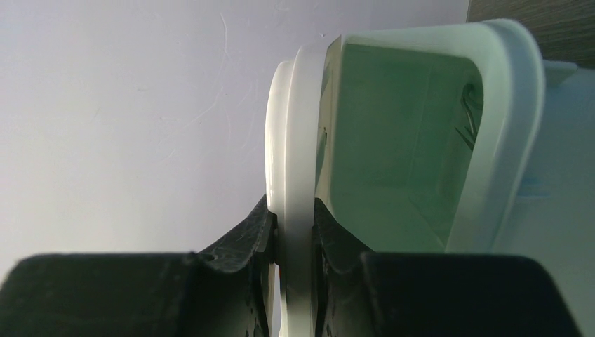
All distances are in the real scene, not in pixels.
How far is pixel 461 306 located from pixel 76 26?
53.6 centimetres

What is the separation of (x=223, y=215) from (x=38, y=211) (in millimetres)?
290

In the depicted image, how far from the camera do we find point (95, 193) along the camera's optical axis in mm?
471

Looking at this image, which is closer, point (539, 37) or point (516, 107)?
point (516, 107)

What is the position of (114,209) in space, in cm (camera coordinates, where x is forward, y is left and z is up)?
(48.0, 29.4, -6.4)

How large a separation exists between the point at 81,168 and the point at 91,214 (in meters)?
0.08

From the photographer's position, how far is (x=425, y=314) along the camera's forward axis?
0.03m

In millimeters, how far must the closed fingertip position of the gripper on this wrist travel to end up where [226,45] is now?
347

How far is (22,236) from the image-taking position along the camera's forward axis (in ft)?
1.59

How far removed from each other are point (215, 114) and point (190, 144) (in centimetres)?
6.0

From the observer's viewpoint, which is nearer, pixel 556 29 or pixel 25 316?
pixel 25 316

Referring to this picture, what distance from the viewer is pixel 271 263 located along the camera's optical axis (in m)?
0.11

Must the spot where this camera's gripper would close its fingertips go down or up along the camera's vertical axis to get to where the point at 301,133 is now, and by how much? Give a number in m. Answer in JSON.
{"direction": "up", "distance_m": 0.030}

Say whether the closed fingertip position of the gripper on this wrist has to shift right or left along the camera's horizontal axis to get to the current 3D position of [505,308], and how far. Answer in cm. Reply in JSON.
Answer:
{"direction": "right", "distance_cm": 2.4}

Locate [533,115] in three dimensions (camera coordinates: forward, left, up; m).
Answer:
(0.113, -0.088, 0.020)

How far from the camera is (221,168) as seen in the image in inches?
18.47

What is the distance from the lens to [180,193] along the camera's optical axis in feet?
1.56

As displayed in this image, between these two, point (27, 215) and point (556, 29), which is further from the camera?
point (27, 215)

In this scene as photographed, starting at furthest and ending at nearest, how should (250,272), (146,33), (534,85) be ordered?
1. (146,33)
2. (534,85)
3. (250,272)

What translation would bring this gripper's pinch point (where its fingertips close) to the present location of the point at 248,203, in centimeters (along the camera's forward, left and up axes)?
(33.7, 7.8, -3.7)

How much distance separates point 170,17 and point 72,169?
0.27m

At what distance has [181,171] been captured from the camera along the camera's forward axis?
0.47 meters

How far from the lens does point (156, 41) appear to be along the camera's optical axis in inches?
16.43

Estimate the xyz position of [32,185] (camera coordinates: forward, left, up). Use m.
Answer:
(0.463, 0.411, -0.025)

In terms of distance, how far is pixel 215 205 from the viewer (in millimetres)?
485

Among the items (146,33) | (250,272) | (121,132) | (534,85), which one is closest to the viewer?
(250,272)
